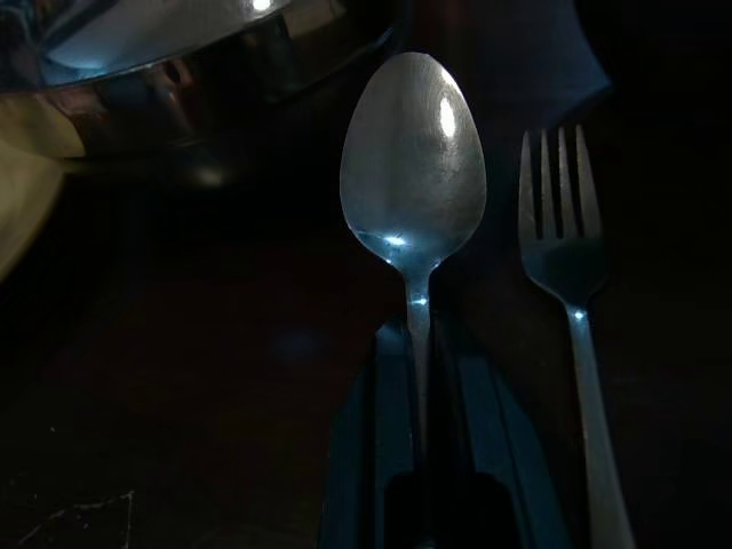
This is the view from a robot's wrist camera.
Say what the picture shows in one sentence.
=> A dimly lit view of a gripper at the handle of a metal spoon, with a fork to its right and a shiny metal object at the upper left.
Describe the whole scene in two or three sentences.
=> A metal spoon and a metal fork lie side by side on a dark surface in dim light, with the gripper's dark bluish fingers reaching in from the bottom around the spoon's handle. A shiny, rounded metal object sits at the upper left, with part of a pale, curved item at the left edge.
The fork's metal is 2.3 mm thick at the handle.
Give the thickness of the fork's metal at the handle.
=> 2.3 mm
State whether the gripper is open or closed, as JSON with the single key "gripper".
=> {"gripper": "closed"}
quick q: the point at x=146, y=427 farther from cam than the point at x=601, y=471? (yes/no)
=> Yes.
